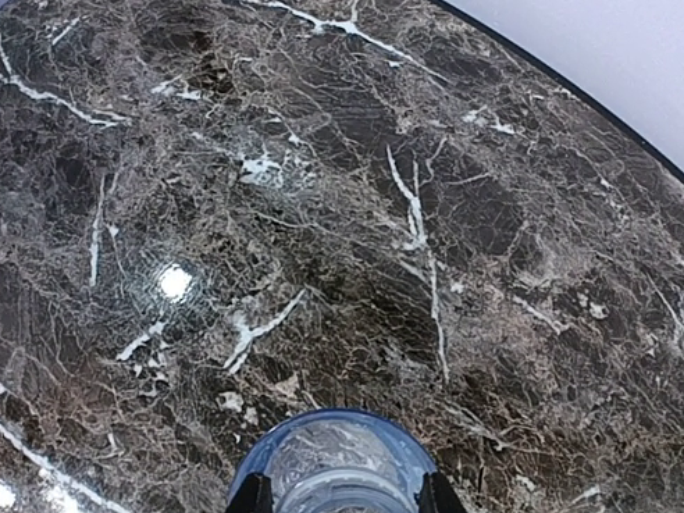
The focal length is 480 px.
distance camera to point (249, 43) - 0.371 metres
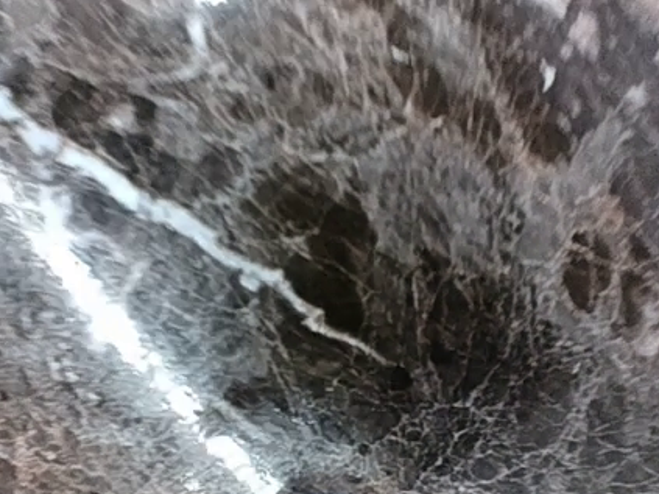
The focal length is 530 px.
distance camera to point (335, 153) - 0.117 metres
